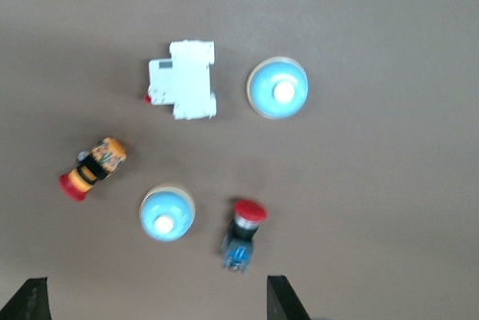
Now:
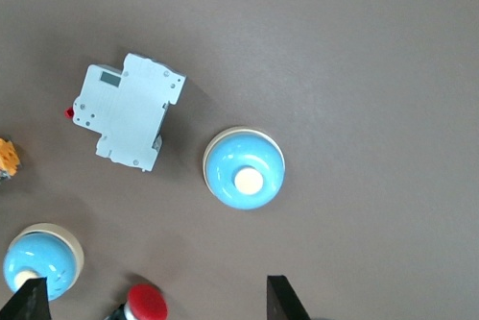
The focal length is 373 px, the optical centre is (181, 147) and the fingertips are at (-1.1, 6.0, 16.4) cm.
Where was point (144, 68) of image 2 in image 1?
[185, 48]
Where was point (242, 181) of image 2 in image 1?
[279, 97]
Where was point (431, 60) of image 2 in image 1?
out of view
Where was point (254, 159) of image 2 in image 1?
[282, 79]
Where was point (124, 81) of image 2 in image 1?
[175, 62]
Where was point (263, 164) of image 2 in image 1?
[290, 79]
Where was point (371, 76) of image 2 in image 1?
out of view
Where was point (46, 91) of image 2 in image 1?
[125, 93]
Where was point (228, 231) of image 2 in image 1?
[285, 139]
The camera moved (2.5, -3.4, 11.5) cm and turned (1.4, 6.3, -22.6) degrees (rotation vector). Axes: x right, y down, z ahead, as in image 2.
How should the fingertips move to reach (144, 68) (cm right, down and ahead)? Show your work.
In image 1: (185, 48)
Lens distortion: small
Corrected for the turn = (185, 48) rotated by (-1.4, -6.3, 22.6) degrees = (181, 59)
Disparity in x = 181 - 144 = 37 px
Pixels from centre = 181 - 181 = 0 px
Depth = (focal length · move right - pixels from centre · move ahead) / disparity = (373 · 2.5 - 0 · 11.5) / 37 = (932.5 - 0) / 37 = 932.5 / 37 = 25.2 cm
Right of the camera = (x - centre x) · depth / focal length = (144 - 181) · 25.2 / 373 = -2.5 cm
Down from the camera = (y - centre y) · depth / focal length = (68 - 147) · 25.2 / 373 = -5.3 cm
Offset = (right, down, depth) - fingertips = (-2.5, -5.3, 25.2) - (-1.1, 6.0, 16.4) = (-1.4, -11.3, 8.8) cm
Is that point where the fingertips would close? no
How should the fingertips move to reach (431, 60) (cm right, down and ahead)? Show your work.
In image 1: out of view, so can't triangulate
Depth by eye ≈ 27.6 cm
Right of the camera ≈ 18.7 cm
Down from the camera ≈ -6.6 cm
Offset = (right, down, depth) - fingertips = (18.7, -6.6, 27.6) - (-1.1, 6.0, 16.4) = (19.8, -12.6, 11.2) cm
Is that point where the fingertips would close? no
